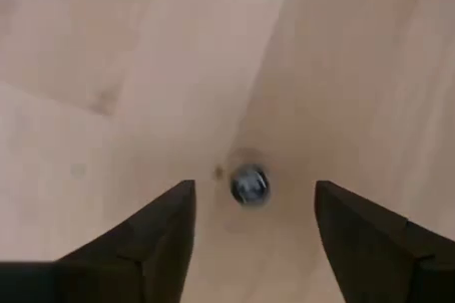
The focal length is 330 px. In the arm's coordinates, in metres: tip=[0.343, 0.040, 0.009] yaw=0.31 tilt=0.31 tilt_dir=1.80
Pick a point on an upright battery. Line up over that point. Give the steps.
Upright battery: at (251, 185)
Where the gripper would land: (260, 190)
Error right in the image ≈ -0.004 m
Error up in the image ≈ 0.002 m
Image right, in the arm's axes = (cos(yaw), sin(yaw)) = (cos(0.31), sin(0.31)) = (0.952, 0.305)
Image up, in the arm's axes = (-sin(yaw), cos(yaw)) = (-0.305, 0.952)
Move = error right × image right + error up × image up = -0.004 × (0.952, 0.305) + 0.002 × (-0.305, 0.952) = (-0.004, 0.001) m
Target = tip + move = (0.343, 0.040) + (-0.004, 0.001) = (0.339, 0.041) m
Distance to move = √((-0.004)² + 0.001²) = 0.004 m
Lined up before the move (within 0.02 m)? 0.004 < 0.02, so yes
